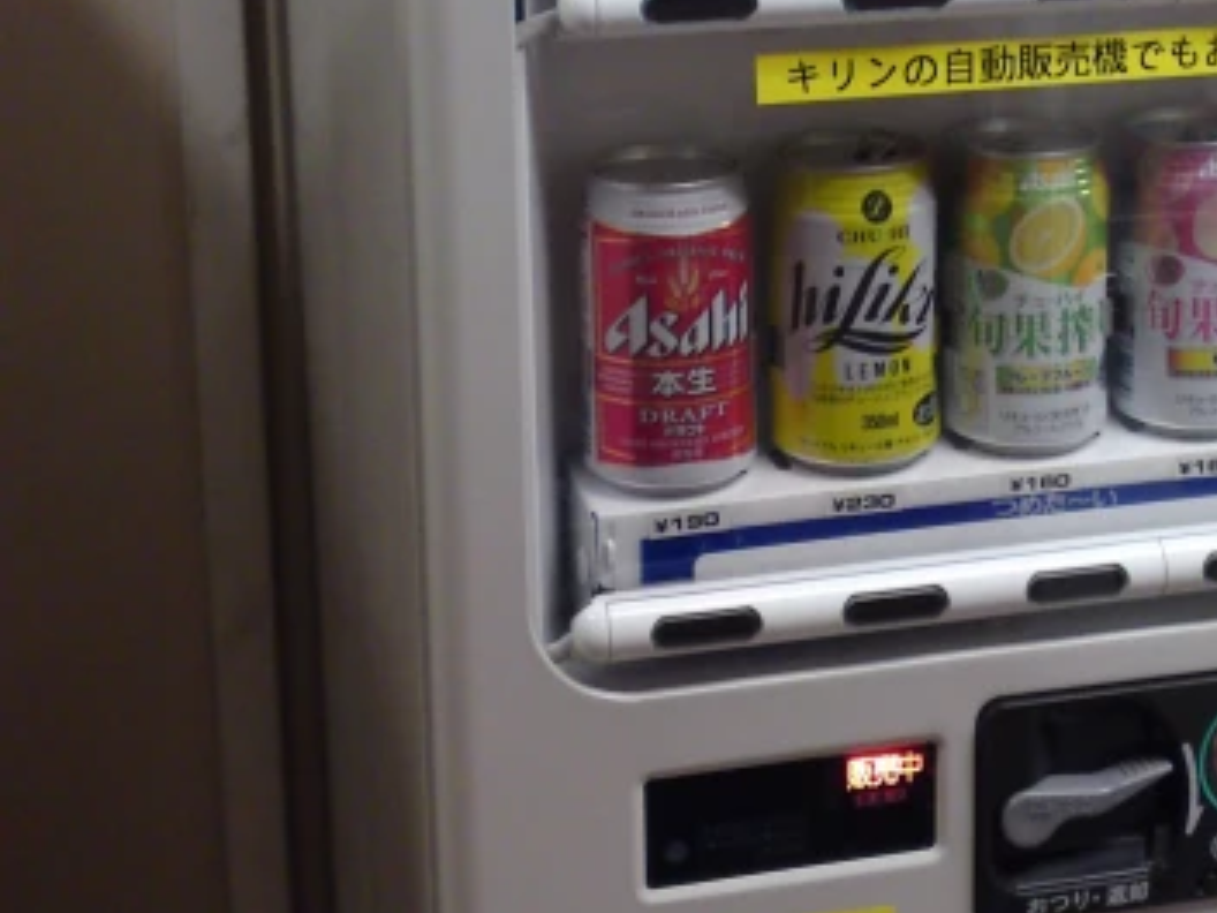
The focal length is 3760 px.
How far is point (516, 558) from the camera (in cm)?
128.6
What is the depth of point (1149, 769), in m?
1.368
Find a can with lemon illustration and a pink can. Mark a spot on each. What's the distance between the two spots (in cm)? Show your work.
Can with lemon illustration: pixel (1025, 292), depth: about 137.2 cm
Pink can: pixel (1197, 278), depth: about 139.4 cm
Gap in the image plane: about 6.5 cm
Depth gap = 139.4 - 137.2 = 2.2 cm
Distance = sqrt(gap in the image plane^2 + depth gap^2) = sqrt(6.5^2 + 2.2^2) = 6.9 cm
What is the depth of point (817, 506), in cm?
135.4
